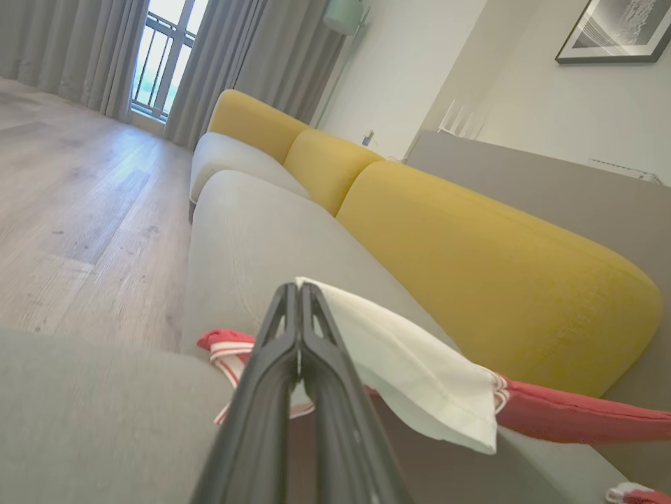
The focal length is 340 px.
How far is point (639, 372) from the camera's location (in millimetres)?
803

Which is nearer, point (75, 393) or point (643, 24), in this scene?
point (75, 393)

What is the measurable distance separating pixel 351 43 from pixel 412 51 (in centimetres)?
121.5

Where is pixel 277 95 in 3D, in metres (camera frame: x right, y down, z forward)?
(-0.567, -1.528, 3.341)

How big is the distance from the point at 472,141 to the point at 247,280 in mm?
1283

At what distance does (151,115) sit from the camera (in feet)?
10.287

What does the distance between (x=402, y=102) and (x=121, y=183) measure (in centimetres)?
161.8

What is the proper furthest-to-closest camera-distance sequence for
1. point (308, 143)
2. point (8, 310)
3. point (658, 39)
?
point (308, 143) → point (658, 39) → point (8, 310)

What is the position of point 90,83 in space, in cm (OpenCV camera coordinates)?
(-211.5, -146.9, 273.5)

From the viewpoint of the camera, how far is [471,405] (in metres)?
0.162

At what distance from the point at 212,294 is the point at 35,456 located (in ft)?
1.475

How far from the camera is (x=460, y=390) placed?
0.163 metres

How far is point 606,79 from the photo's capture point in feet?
4.540

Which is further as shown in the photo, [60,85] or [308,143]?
[60,85]

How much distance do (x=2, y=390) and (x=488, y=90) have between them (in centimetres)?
217.0

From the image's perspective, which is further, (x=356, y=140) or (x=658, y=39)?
(x=356, y=140)

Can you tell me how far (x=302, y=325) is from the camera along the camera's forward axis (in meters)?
0.085

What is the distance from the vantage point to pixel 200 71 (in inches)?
119.34

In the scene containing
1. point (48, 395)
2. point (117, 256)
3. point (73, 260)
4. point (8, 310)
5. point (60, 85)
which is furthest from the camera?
point (60, 85)

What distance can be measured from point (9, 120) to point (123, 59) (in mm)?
1466

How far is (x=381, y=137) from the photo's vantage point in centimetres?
217.6

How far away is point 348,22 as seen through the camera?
110.58 inches

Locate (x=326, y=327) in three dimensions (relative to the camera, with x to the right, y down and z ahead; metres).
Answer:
(-0.003, 0.020, 0.088)
